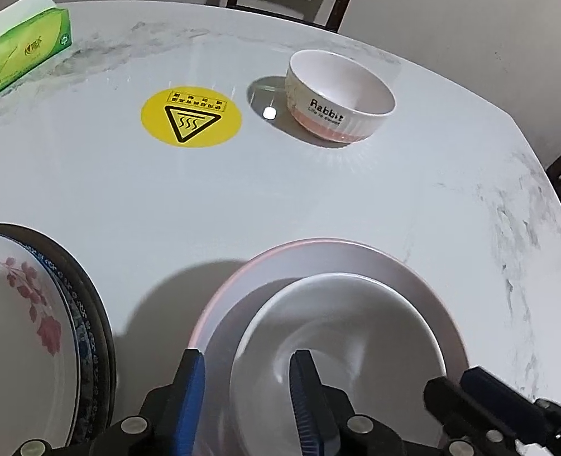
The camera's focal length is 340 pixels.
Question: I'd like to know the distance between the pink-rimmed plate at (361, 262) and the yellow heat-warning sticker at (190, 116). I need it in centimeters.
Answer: approx. 22.8 centimetres

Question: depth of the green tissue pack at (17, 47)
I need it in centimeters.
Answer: approx. 26.1 centimetres

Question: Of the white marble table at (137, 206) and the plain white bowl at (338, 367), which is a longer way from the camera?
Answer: the white marble table

